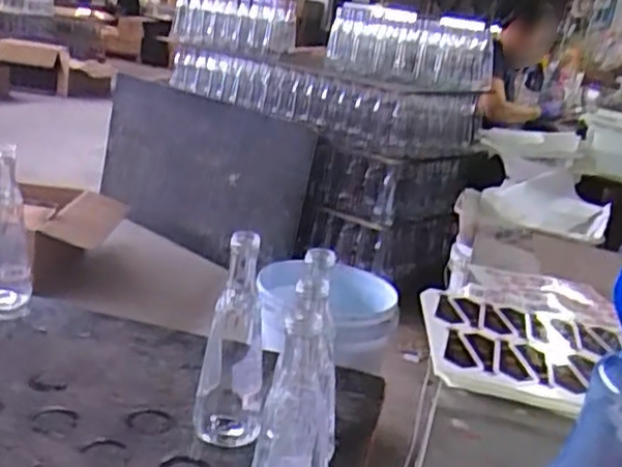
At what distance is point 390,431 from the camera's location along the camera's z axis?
6.772 ft

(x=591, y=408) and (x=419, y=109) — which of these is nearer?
(x=591, y=408)

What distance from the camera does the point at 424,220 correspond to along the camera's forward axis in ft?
9.37

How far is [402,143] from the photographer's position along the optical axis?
9.123ft

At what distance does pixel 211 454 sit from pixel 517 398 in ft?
1.15

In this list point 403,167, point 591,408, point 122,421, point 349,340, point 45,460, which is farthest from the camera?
point 403,167

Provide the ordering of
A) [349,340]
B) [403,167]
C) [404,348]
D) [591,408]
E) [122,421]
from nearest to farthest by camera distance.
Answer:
1. [591,408]
2. [122,421]
3. [349,340]
4. [404,348]
5. [403,167]

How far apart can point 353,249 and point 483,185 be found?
52.4 cm

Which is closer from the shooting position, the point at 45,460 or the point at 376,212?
the point at 45,460

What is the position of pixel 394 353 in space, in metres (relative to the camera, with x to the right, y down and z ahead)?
(0.276, 0.395, 2.425)

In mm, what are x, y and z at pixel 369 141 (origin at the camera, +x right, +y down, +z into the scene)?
(224, -349, 2785)

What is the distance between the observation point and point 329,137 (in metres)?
2.84

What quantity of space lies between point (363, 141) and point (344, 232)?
356 millimetres

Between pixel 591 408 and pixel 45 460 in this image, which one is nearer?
pixel 591 408

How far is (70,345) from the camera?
35.54 inches

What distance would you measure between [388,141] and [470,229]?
0.58 metres

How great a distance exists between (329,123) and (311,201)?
1.018ft

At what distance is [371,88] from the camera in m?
2.87

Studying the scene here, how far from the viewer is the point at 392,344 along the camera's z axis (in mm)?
2401

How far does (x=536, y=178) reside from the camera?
265.1cm

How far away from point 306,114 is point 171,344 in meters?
2.03

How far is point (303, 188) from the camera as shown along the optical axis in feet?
9.39

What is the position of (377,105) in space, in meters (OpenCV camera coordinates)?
(0.251, -0.486, 2.782)
